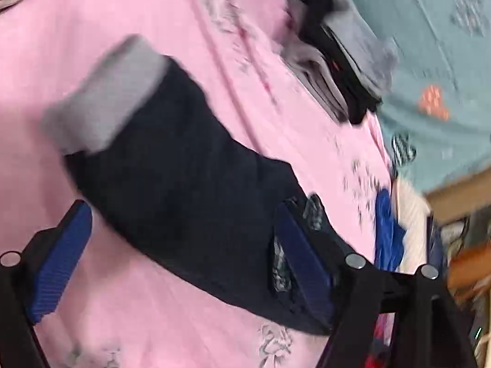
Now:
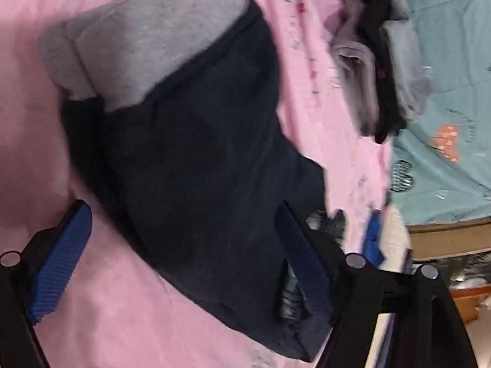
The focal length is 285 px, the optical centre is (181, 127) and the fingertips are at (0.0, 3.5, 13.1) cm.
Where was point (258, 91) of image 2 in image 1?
[188, 123]
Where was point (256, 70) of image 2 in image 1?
[182, 109]
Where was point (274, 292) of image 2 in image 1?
[265, 271]
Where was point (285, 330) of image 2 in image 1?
[290, 306]
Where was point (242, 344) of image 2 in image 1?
[248, 319]
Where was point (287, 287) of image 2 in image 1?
[276, 265]
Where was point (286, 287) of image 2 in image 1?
[275, 265]
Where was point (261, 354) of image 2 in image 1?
[274, 330]
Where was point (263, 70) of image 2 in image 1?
[186, 108]
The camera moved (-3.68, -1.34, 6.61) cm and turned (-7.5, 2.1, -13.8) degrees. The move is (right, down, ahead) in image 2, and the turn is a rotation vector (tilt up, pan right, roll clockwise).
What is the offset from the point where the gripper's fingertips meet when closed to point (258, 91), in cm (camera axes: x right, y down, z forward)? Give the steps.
Match in image 1: (188, 123)
Lens distortion: small
Corrected for the turn = (188, 123) rotated by (7.5, -2.1, 13.8) degrees = (183, 86)
Shift in x = 183 − 258 = -75 px
Pixels from centre = 183 − 181 = 2 px
Depth = (focal length × move right − pixels from centre × move ahead) ÷ shift = (285 × (-3.68) − 2 × 6.61) ÷ (-75) = (-1048.8 − 13.22) ÷ (-75) = -1062.02 ÷ (-75) = 14.2 cm
Right of the camera = (x − centre x) × depth ÷ focal length = (258 − 181) × 14.2 ÷ 285 = 3.8 cm
Down from the camera = (y − centre y) × depth ÷ focal length = (91 − 127) × 14.2 ÷ 285 = -1.8 cm
From the fingertips = (right, down, depth) − fingertips = (3.8, -1.8, 14.2) − (0.0, 3.5, 13.1) = (3.8, -5.3, 1.1) cm
Between the fingers? no
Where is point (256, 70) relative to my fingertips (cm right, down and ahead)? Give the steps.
Match in image 1: (182, 109)
Lens distortion: small
Corrected for the turn = (182, 109) rotated by (7.5, -2.1, 13.8) degrees = (180, 71)
Shift in x = 180 − 256 = -76 px
Pixels from centre = 180 − 181 = -1 px
Depth = (focal length × move right − pixels from centre × move ahead) ÷ shift = (285 × (-3.68) − (-1) × 6.61) ÷ (-76) = (-1048.8 − (-6.61)) ÷ (-76) = -1042.19 ÷ (-76) = 13.7 cm
Right of the camera ≈ 3.8 cm
Down from the camera ≈ -2.8 cm
From the fingertips = (right, down, depth) − fingertips = (3.8, -2.8, 13.7) − (0.0, 3.5, 13.1) = (3.8, -6.3, 0.6) cm
Between the fingers? no
